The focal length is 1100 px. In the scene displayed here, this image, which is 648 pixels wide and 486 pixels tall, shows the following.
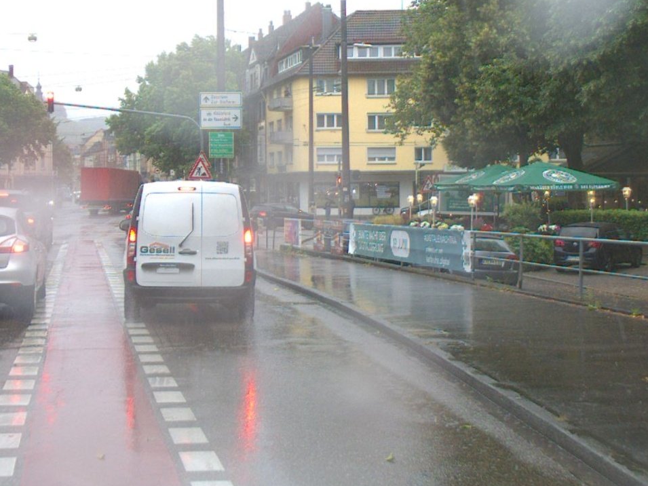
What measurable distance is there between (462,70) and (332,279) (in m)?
10.9

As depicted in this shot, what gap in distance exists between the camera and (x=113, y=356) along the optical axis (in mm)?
11091

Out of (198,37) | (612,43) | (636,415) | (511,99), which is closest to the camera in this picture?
(636,415)

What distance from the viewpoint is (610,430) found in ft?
23.2

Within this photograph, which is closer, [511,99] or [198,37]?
[511,99]

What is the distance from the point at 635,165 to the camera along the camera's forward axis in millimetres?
50924

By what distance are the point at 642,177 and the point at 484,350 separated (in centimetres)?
4597

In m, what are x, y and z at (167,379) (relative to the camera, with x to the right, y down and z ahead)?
(-1.95, 1.62, 13.69)

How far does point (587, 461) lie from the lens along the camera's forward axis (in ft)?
22.5

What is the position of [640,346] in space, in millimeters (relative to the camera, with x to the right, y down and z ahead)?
(3067, 954, 10854)

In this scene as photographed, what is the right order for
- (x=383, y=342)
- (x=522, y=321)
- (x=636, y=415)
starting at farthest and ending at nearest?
(x=522, y=321), (x=383, y=342), (x=636, y=415)

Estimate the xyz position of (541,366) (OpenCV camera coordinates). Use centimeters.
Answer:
(187, 101, 957)

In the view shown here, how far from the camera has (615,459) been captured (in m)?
6.46

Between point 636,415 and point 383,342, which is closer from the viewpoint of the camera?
point 636,415

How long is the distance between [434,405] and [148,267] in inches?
238

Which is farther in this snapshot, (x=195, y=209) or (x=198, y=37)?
(x=198, y=37)

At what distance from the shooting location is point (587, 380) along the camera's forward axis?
9.01 metres

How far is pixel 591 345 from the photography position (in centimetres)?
1102

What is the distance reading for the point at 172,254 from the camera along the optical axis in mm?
13725

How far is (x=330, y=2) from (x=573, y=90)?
2157 centimetres

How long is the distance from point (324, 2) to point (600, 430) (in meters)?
39.2

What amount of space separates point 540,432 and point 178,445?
697 centimetres

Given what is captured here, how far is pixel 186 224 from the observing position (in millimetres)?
13736
